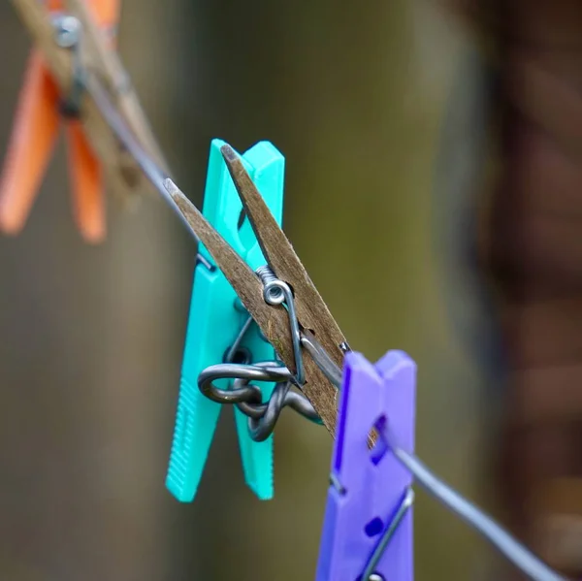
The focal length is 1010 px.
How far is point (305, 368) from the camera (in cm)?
19.0
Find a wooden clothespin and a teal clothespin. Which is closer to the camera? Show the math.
Wooden clothespin: at (287, 274), depth ≈ 19.1 cm
Teal clothespin: at (224, 326), depth ≈ 22.0 cm
Compare the depths: 19.1 < 22.0
Answer: wooden clothespin
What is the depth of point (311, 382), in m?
0.189
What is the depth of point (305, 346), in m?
0.190
